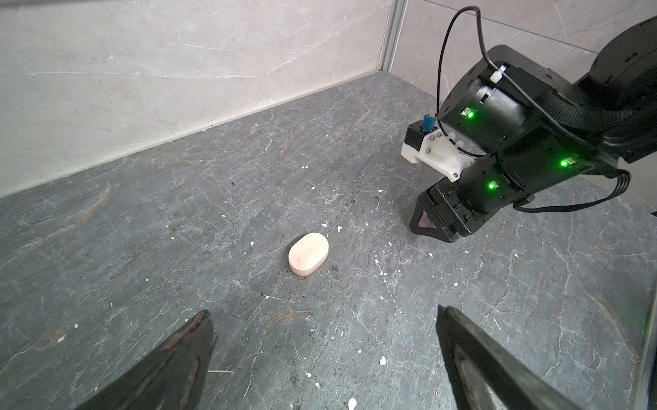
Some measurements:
1. Could you tell me the width of the closed peach charging case seen at x=308, y=258?
1) 0.8 cm
2) 3.1 cm
3) 6.2 cm
4) 1.5 cm
3
2. From the camera, how far is the closed peach charging case seen at x=308, y=258?
1) 30.3 cm
2) 8.0 cm
3) 15.6 cm
4) 4.1 cm
1
